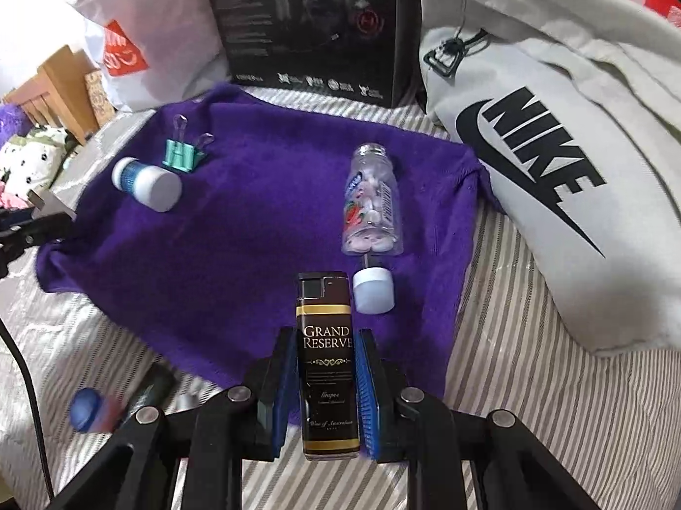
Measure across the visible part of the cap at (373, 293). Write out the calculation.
True span ≈ 2.8 cm
Edges: (371, 267), (375, 314)
Apparent span = √((375 − 371)² + (314 − 267)²) = 47 px
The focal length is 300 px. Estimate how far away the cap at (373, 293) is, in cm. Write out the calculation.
Depth = focal length × true span / apparent span = 300 × 2.8 / 47 = 17.9 cm
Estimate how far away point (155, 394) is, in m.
0.163
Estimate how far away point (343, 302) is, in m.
0.122
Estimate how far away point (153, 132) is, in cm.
27.6
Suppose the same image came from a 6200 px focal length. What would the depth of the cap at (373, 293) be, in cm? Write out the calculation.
Depth = focal length × true span / apparent span = 6200 × 2.8 / 47 = 369.4 cm
